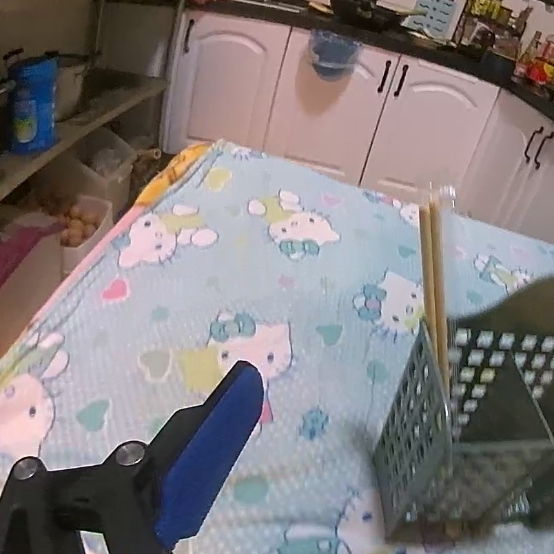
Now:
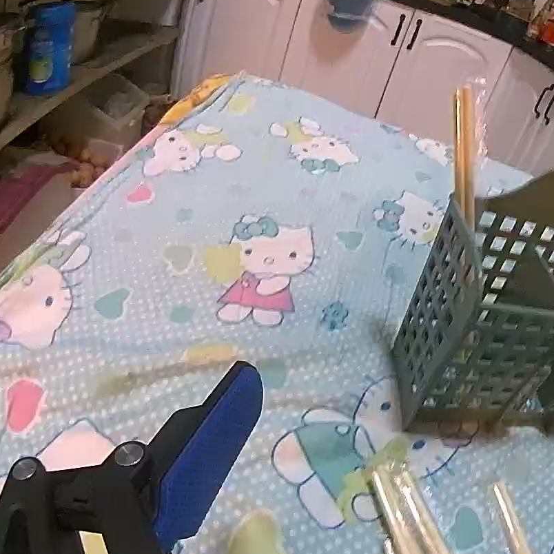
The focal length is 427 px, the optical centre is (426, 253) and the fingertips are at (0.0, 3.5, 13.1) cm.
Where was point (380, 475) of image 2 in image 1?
out of view
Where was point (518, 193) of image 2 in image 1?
[494, 310]
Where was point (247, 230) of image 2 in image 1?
[223, 330]
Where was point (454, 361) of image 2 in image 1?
[432, 482]
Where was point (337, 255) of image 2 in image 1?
[316, 354]
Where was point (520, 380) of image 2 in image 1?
[502, 491]
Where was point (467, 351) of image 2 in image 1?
[442, 480]
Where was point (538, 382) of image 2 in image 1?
[521, 491]
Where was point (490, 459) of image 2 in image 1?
out of view
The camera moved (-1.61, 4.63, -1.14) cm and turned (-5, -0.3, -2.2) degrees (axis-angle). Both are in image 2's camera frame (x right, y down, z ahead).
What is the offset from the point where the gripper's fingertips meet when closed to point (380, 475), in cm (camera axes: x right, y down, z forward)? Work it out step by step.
Match in image 1: out of view, so can't triangulate
Estimated depth ≈ 20.6 cm
Right of the camera ≈ -2.5 cm
Down from the camera ≈ 11.9 cm
Offset = (right, down, depth) - fingertips = (-2.5, 11.9, 20.6) - (0.0, 3.5, 13.1) = (-2.5, 8.4, 7.5) cm
If I closed now, would that point be between the fingertips? no
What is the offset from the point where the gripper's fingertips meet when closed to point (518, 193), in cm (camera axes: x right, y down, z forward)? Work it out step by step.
Match in image 1: (494, 310)
Lens distortion: small
With the camera's turn undone = (494, 310) rotated by (5, 0.3, 2.2) degrees = (494, 275)
Parallax in y = 275 - 193 = 82 px
Pixels from centre = 275 - 253 = 22 px
Depth = (focal length * move down - pixels from centre * move ahead) / parallax = (427 * 4.63 - 22 * (-1.14)) / 82 = (1977.01 - (-25.08)) / 82 = 2002.09 / 82 = 24.4 cm
Right of the camera = (x - centre x) * depth / focal length = (518 - 426) * 24.4 / 427 = 5.3 cm
Down from the camera = (y - centre y) * depth / focal length = (193 - 253) * 24.4 / 427 = -3.4 cm
Offset = (right, down, depth) - fingertips = (5.3, -3.4, 24.4) - (0.0, 3.5, 13.1) = (5.3, -6.9, 11.3) cm
If I closed now, would that point be between the fingertips? no
